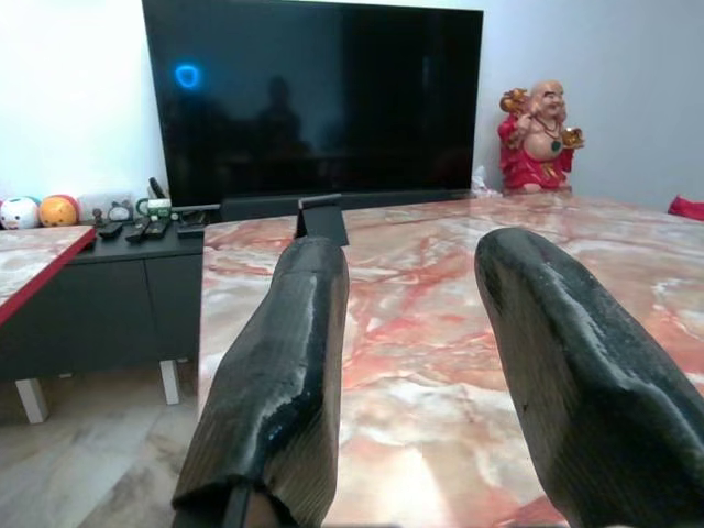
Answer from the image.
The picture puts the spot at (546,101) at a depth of 158 cm.
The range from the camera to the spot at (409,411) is 32 cm.
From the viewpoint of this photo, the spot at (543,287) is 7 cm away.
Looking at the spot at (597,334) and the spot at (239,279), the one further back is the spot at (239,279).
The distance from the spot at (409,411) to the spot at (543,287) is 28 cm.
